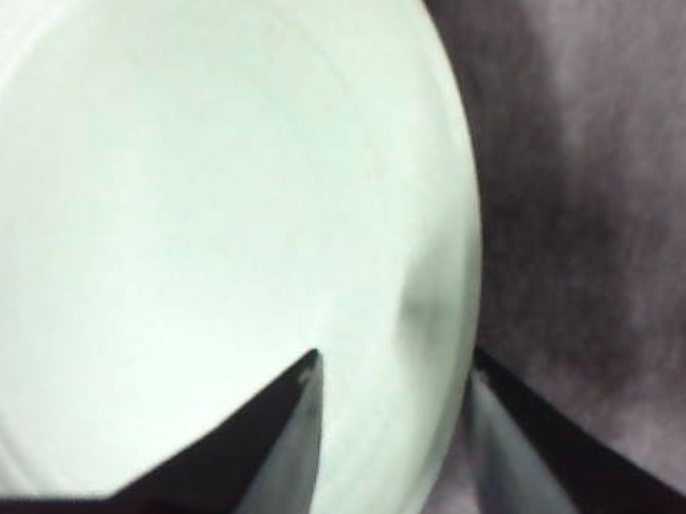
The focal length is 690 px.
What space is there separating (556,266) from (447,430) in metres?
0.041

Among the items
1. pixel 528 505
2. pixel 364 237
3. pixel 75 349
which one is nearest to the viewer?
pixel 528 505

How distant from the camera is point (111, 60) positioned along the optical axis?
195 millimetres

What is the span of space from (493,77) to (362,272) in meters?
0.053

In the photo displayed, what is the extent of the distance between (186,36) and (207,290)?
0.218 ft

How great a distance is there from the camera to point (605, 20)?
5.41 inches

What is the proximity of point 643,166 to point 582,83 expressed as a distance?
2.2 centimetres

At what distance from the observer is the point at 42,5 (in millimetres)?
200

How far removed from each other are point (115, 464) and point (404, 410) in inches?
3.53

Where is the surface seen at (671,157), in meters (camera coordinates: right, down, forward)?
(0.064, -0.020, 0.131)

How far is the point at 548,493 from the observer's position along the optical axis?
0.087 metres

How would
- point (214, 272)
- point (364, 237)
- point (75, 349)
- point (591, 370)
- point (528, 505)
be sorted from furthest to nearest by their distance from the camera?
1. point (75, 349)
2. point (214, 272)
3. point (364, 237)
4. point (591, 370)
5. point (528, 505)

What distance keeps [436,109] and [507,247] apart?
0.033m

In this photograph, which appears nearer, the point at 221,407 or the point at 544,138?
the point at 544,138

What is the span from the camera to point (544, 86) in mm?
144

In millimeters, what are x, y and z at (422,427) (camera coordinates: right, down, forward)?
(16, 35, 143)

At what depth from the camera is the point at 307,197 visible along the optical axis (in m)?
0.167

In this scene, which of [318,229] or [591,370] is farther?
[318,229]

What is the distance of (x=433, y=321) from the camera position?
5.74 inches

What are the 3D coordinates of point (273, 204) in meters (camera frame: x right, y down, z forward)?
(-0.017, -0.013, 0.171)

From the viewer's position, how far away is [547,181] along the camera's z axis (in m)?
0.143

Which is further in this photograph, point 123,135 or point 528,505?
point 123,135

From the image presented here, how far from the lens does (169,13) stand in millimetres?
183
